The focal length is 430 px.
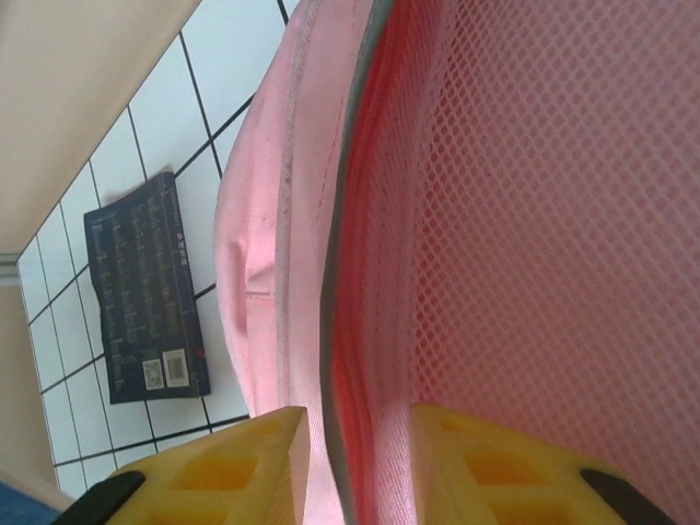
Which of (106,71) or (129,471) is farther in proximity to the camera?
(106,71)

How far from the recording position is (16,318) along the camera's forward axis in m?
0.65

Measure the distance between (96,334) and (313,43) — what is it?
1.523 ft

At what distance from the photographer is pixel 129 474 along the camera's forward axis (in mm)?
64

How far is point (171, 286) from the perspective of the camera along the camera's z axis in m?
0.35

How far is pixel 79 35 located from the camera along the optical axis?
33.7cm

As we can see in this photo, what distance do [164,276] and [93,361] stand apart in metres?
0.21

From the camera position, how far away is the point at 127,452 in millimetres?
441

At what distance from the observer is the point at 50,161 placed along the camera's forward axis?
46.3 centimetres

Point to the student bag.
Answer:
[279, 218]

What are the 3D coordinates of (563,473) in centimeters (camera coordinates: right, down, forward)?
(3.1, 3.0, 6.2)

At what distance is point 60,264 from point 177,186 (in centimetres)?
28.5

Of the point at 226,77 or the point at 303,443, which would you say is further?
the point at 226,77

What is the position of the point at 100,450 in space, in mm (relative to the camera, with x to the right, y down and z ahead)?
(-282, 207, 484)

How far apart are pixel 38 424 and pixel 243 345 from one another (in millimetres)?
611

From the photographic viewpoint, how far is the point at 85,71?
369 mm

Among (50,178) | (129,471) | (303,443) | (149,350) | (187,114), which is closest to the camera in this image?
(129,471)

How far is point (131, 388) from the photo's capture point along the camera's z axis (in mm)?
386
